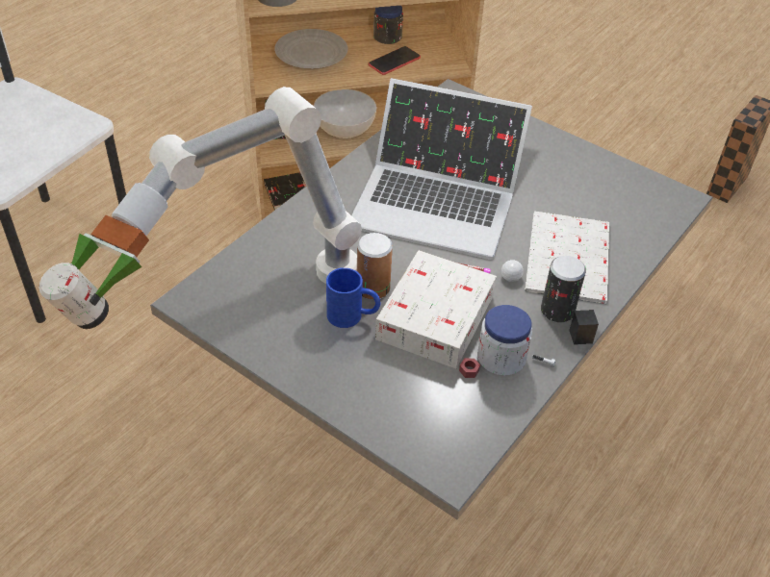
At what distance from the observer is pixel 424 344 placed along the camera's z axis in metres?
1.679

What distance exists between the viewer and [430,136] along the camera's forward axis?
202.6 cm

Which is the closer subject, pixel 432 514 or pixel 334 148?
pixel 432 514

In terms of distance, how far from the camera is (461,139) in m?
2.013

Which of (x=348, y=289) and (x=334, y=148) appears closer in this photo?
(x=348, y=289)

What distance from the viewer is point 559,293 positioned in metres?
1.717

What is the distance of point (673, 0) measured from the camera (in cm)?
409.9

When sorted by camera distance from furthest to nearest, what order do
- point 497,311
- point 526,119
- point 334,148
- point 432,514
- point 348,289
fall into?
1. point 334,148
2. point 432,514
3. point 526,119
4. point 348,289
5. point 497,311

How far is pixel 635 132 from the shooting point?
3418 mm

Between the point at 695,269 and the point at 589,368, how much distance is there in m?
0.571

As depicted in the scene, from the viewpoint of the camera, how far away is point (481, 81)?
361.3 centimetres

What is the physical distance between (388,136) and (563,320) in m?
0.587

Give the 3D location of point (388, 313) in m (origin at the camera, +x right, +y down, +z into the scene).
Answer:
(0.006, 0.045, 1.699)

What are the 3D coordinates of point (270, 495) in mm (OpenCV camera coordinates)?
(-284, 516, 2318)

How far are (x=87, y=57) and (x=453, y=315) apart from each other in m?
2.514

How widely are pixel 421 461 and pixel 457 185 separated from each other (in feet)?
2.322

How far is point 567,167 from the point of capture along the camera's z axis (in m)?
2.103
